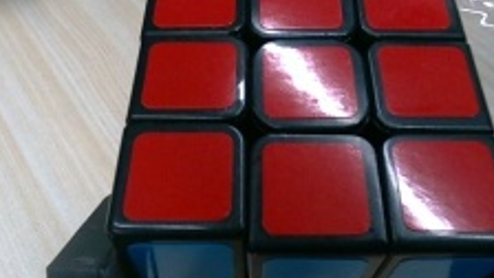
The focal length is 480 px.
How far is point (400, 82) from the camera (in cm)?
7.9
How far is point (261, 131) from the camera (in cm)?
7.7
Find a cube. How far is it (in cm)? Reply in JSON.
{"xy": [316, 246], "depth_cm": 6.7}
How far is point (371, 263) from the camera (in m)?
0.070
